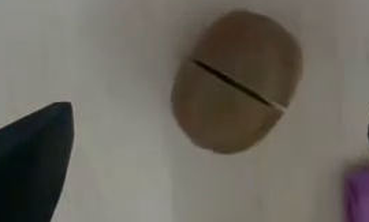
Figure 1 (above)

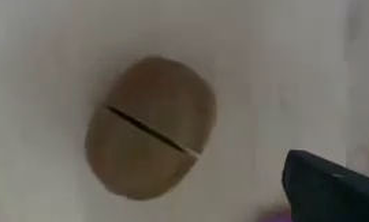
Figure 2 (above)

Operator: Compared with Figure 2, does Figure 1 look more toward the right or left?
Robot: Left
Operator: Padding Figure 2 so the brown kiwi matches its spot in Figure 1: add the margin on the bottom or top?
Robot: Bottom
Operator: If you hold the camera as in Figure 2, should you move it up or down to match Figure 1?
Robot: Down
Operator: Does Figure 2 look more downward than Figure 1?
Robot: No
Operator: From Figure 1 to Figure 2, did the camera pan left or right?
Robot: Right
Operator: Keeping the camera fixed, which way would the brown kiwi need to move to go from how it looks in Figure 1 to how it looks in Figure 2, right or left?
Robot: Left
